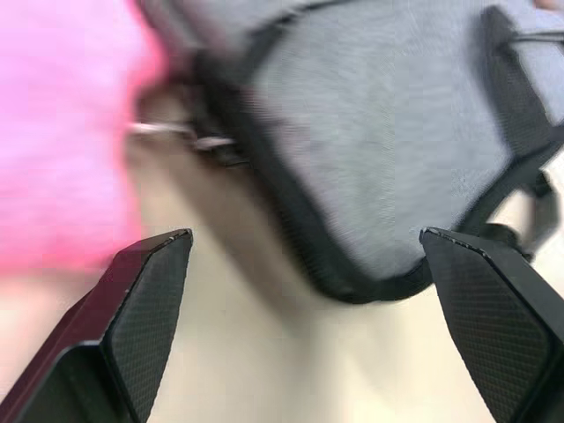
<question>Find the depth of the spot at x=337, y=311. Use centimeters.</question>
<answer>13.0</answer>
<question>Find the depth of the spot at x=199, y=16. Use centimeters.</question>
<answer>10.4</answer>
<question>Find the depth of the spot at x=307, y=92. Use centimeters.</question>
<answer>11.2</answer>
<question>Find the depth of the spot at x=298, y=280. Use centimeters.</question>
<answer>12.7</answer>
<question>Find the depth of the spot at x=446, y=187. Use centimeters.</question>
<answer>13.9</answer>
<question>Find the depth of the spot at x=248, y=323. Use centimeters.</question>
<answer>11.3</answer>
